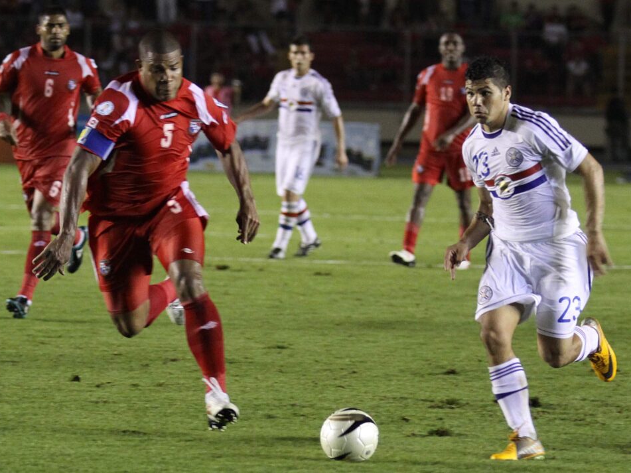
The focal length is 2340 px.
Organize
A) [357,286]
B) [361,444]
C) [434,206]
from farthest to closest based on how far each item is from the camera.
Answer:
[434,206], [357,286], [361,444]

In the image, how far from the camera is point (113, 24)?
5555cm

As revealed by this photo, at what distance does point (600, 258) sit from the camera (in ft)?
34.0

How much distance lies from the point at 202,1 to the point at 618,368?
45478 millimetres

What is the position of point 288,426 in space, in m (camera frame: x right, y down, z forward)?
(-0.13, 0.92, 11.39)

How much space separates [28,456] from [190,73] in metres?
44.9

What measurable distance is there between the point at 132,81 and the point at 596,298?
8.95m

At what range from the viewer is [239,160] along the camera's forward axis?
12.7 m

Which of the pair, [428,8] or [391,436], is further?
[428,8]

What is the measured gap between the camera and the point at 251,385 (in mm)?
13233

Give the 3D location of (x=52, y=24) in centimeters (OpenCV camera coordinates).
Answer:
(-207, -167, 1842)

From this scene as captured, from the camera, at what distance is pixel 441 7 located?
199 ft

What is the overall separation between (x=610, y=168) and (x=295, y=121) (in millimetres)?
30249

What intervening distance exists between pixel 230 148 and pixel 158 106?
2.59 ft

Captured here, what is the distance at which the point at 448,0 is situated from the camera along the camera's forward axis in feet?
200

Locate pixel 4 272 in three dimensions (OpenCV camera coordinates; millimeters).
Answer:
(-2954, 341, 22288)

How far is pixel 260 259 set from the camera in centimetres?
2473

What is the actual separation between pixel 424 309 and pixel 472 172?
7.33m

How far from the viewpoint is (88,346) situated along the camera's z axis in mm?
15441

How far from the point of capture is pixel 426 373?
45.8 ft

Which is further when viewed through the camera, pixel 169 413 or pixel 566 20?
pixel 566 20

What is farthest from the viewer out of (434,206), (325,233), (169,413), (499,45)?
(499,45)

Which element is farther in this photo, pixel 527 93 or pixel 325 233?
pixel 527 93
